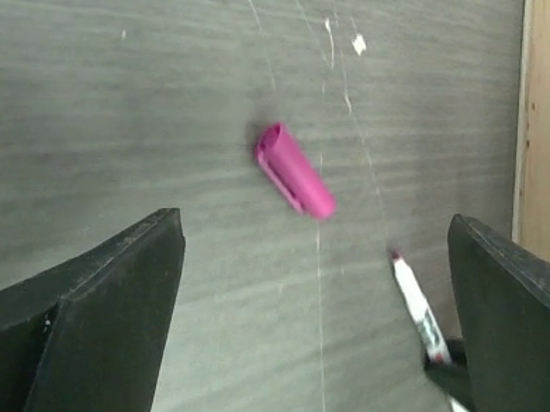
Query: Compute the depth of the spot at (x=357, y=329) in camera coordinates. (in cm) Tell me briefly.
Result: It's 24.5 cm away.
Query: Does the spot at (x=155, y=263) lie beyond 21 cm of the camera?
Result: no
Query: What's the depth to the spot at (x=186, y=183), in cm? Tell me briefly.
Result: The spot at (x=186, y=183) sits about 17.8 cm away.
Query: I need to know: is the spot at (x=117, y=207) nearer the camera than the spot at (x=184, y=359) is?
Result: yes
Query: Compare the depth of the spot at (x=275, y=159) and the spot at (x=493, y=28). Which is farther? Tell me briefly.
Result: Looks like the spot at (x=493, y=28).
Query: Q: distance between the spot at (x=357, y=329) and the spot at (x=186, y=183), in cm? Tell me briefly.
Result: Close to 11.2 cm.
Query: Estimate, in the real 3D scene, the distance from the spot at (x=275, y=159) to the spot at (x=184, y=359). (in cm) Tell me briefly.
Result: ~7.3 cm
